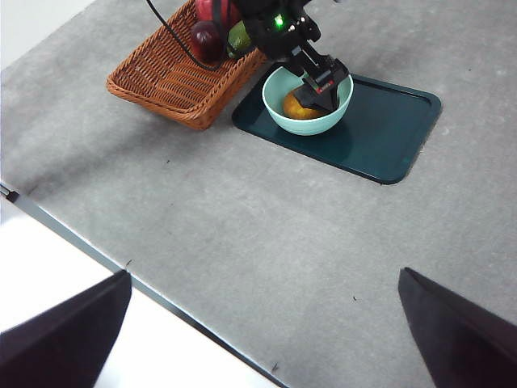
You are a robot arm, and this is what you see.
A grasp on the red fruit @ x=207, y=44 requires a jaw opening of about 5.0 cm.
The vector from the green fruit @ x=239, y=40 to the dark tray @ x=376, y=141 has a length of 26.9 cm.
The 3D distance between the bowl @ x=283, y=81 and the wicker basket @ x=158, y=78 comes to 23.2 cm.
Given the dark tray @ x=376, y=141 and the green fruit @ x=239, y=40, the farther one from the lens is the green fruit.
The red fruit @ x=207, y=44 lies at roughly 58.8 cm from the camera.
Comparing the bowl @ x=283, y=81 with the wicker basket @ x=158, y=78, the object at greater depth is the wicker basket.
